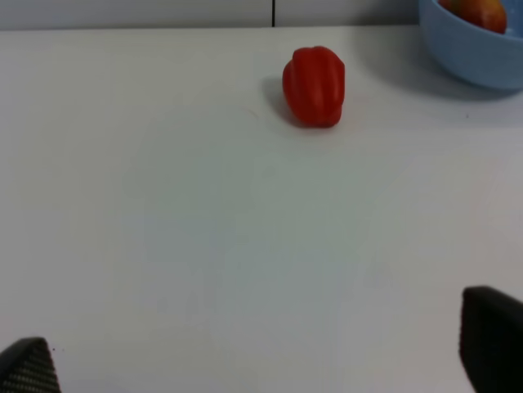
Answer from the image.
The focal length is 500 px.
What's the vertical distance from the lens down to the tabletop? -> The camera is at 37.5 cm.
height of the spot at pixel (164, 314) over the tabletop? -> It's 0.0 cm up.
